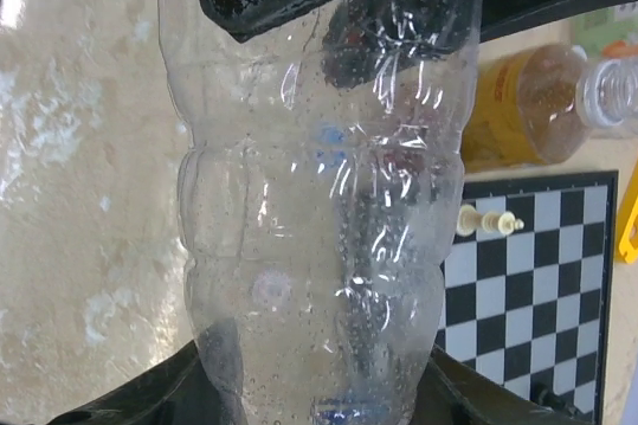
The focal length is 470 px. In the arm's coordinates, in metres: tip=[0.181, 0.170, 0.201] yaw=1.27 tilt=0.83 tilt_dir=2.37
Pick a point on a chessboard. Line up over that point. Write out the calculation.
Chessboard: at (527, 296)
Spot straight below the gripper: (190, 261)
Offset right in the image ≈ 0.308 m
Offset up in the image ≈ -0.048 m
Image right, in the arm's axes = (cos(yaw), sin(yaw)) = (cos(1.27), sin(1.27)) = (0.296, 0.955)
Image up, in the arm's axes = (-sin(yaw), cos(yaw)) = (-0.955, 0.296)
Move = offset right × image right + offset up × image up = 0.308 × (0.296, 0.955) + (-0.048) × (-0.955, 0.296) = (0.137, 0.280) m
Target = tip + move = (0.181, 0.170) + (0.137, 0.280) = (0.318, 0.450) m
Distance to move = √(0.137² + 0.280²) = 0.312 m
Lined up already (within 0.02 m)? 0.312 ≥ 0.02, so no
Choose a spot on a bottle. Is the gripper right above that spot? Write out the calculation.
Bottle: at (542, 98)
Spot straight below the gripper: (190, 261)
Offset right in the image ≈ 0.151 m
Offset up in the image ≈ 0.094 m
Image right, in the arm's axes = (cos(yaw), sin(yaw)) = (cos(1.27), sin(1.27)) = (0.296, 0.955)
Image up, in the arm's axes = (-sin(yaw), cos(yaw)) = (-0.955, 0.296)
Move = offset right × image right + offset up × image up = 0.151 × (0.296, 0.955) + 0.094 × (-0.955, 0.296) = (-0.045, 0.172) m
Target = tip + move = (0.181, 0.170) + (-0.045, 0.172) = (0.136, 0.342) m
Distance to move = √((-0.045)² + 0.172²) = 0.178 m
Lined up (within 0.02 m)? 0.178 ≥ 0.02, so no
